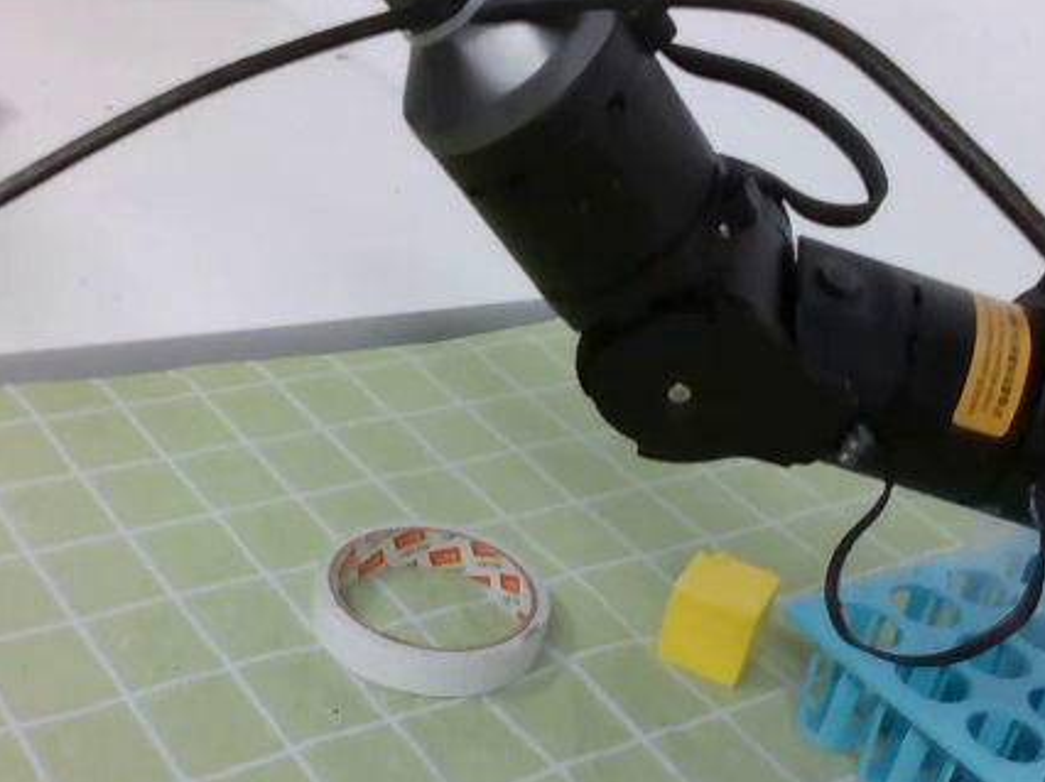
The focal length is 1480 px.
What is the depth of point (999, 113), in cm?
79.7
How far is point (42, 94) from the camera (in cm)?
104.0
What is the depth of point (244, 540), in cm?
63.2
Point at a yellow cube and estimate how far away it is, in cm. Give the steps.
Location: (717, 618)
Endpoints: (691, 674), (737, 560)
Size in the image = sqrt((737 - 691)**2 + (674 - 560)**2) = 123 px
Actual size ~ 5.0 cm
Depth = focal length * actual size / size in the image = 1480 * 5.0 / 123 = 60.2 cm
